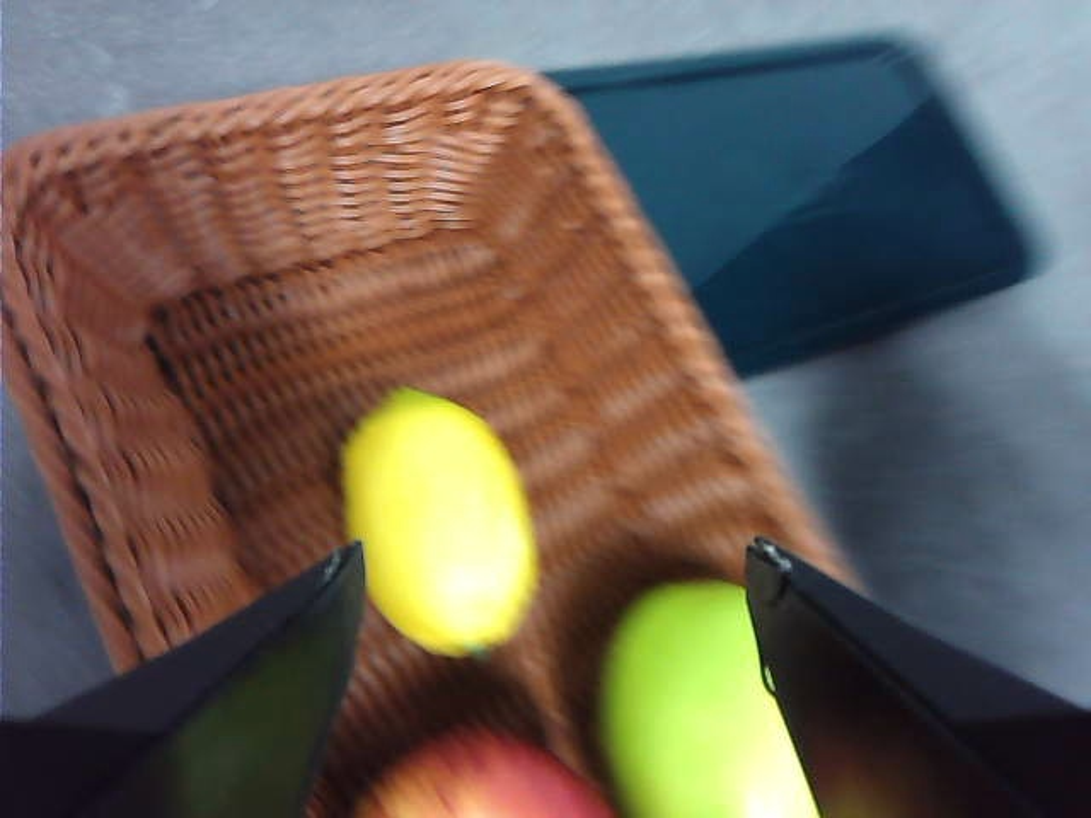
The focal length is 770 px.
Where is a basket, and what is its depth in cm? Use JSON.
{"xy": [563, 324], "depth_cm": 30.1}
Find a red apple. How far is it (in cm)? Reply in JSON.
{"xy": [479, 781], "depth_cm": 19.0}
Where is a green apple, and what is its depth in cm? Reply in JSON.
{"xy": [689, 708], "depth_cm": 20.9}
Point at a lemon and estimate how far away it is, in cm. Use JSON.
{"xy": [440, 520], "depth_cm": 22.1}
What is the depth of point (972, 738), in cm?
7.5
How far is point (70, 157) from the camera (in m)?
0.227
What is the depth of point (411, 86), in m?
0.268
